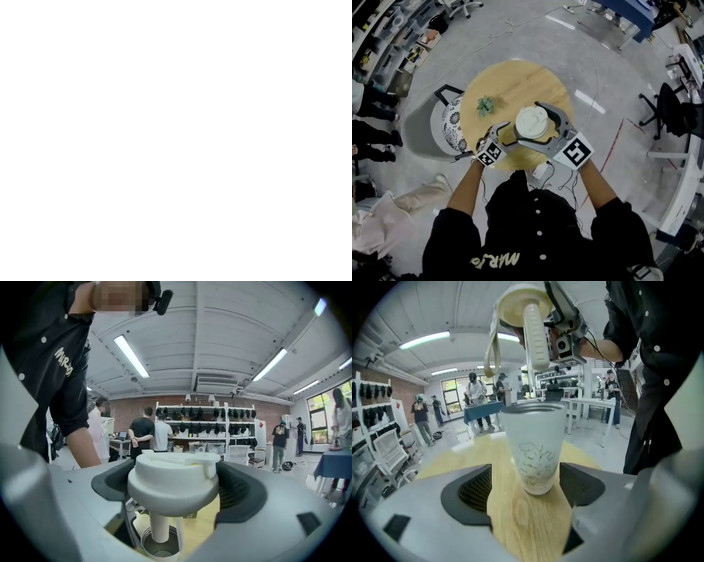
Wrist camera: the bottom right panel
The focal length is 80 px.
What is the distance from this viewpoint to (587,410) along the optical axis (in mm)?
2560

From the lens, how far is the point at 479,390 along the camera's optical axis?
2028 millimetres

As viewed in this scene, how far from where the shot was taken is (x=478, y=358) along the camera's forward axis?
9.659ft

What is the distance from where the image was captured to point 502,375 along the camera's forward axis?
101.19 inches

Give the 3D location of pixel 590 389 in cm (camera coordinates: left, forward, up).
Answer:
(-209.3, 232.2, 110.5)

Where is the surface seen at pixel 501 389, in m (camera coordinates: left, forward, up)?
(0.908, 2.650, 1.093)

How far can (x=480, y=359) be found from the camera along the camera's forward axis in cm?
302.2

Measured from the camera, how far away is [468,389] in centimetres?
194.3

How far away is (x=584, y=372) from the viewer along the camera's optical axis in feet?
7.48

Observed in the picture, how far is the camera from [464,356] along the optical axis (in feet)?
7.95

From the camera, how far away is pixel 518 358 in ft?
12.79

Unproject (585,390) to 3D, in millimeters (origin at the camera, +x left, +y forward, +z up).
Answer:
(-1969, 2444, 1072)
